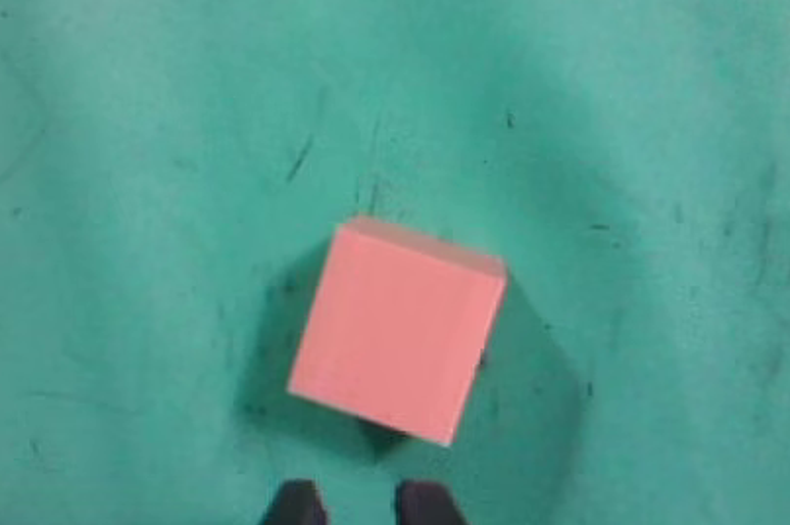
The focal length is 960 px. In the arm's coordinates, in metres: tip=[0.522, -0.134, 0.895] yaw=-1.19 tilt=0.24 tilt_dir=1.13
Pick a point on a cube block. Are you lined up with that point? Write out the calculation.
Cube block: pixel (396, 328)
Spot straight below the gripper: (391, 366)
Gap right in the image ≈ 0.000 m
Gap up in the image ≈ 0.006 m
Image right, in the arm's axes = (cos(yaw), sin(yaw)) = (cos(-1.19), sin(-1.19)) = (0.372, -0.928)
Image up, in the arm's axes = (-sin(yaw), cos(yaw)) = (0.928, 0.372)
Move = gap right * image right + gap up * image up = 0.000 * (0.372, -0.928) + 0.006 * (0.928, 0.372) = (0.006, 0.002) m
Target = tip + move = (0.522, -0.134) + (0.006, 0.002) = (0.528, -0.132) m
Length of the move = sqrt(0.006^2 + 0.002^2) = 0.006 m
Lined up (within 0.02 m)? 0.006 < 0.02, so yes
